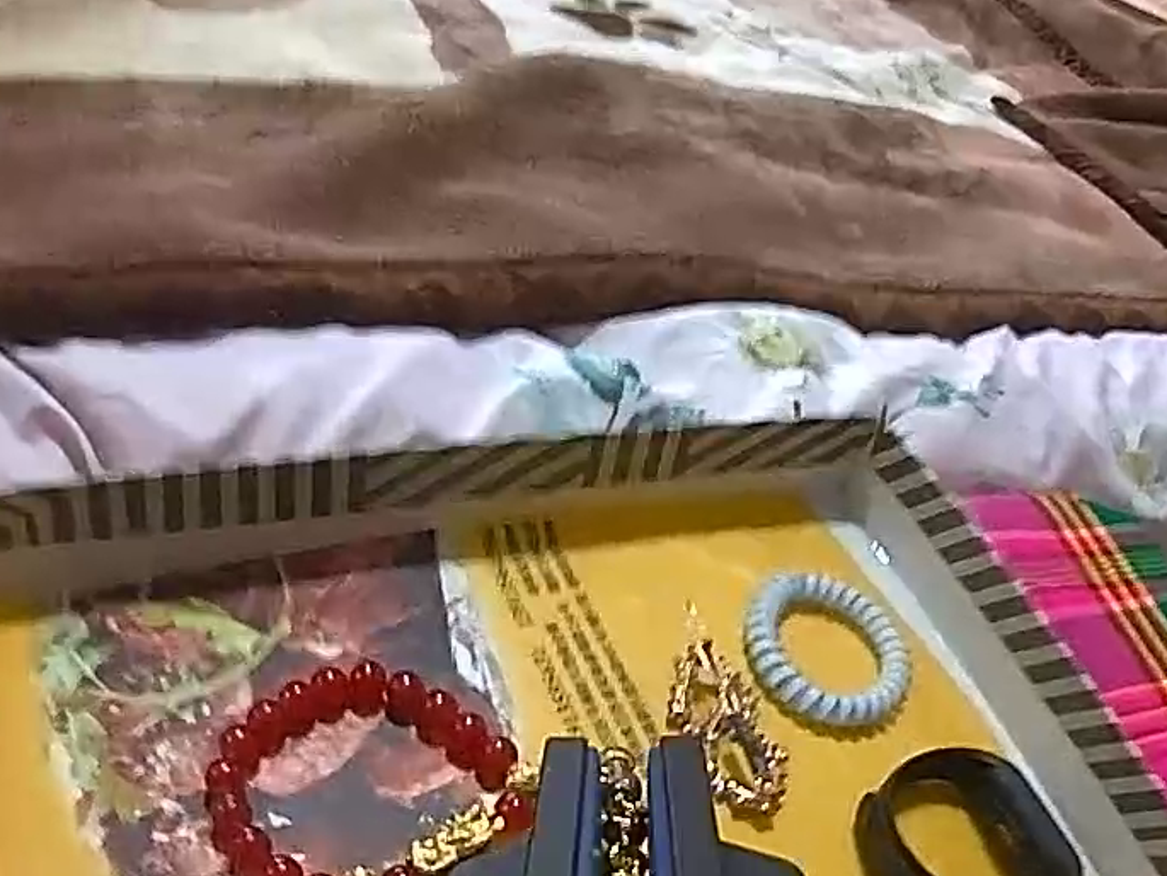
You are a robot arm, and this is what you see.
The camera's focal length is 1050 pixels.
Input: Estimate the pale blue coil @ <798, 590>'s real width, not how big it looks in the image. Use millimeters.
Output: About 53 millimeters across.
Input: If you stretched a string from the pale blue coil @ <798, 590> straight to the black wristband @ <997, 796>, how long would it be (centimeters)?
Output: 8.8 centimeters
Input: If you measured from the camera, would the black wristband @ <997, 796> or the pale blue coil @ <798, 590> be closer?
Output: Going with the black wristband.
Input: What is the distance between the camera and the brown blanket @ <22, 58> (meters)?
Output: It's 0.537 meters away.
